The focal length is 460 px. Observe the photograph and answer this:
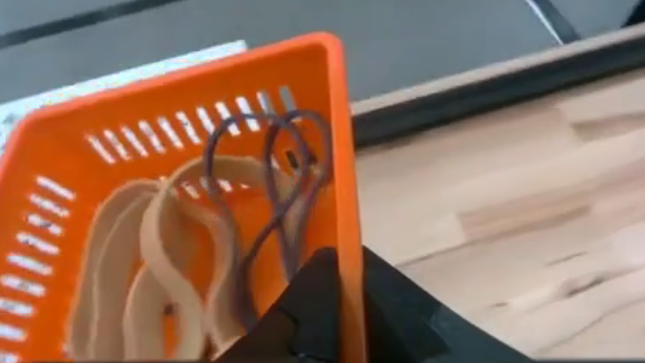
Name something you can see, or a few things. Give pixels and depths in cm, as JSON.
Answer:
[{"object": "orange basket", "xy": [33, 246], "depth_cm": 14.9}]

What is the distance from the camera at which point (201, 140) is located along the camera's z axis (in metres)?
0.161

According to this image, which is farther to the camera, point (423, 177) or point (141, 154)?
point (423, 177)

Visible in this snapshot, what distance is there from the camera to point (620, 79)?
1.290 feet

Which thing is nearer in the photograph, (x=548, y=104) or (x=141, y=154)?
(x=141, y=154)

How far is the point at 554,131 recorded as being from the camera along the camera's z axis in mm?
369

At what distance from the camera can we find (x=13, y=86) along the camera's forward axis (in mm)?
1625

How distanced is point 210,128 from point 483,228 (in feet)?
0.772

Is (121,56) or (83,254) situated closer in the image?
(83,254)

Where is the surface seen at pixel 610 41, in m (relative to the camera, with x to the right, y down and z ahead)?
(0.246, -0.120, 0.403)

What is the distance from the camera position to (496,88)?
379 mm

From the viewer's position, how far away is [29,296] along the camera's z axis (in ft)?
0.473

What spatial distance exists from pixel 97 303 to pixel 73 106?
6.7 centimetres

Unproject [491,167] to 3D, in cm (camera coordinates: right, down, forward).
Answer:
(12.8, -1.1, 35.4)

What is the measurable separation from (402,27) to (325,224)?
1657 millimetres

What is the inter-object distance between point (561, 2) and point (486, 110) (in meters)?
1.646

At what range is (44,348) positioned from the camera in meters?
0.144

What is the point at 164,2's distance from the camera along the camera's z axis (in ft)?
5.977
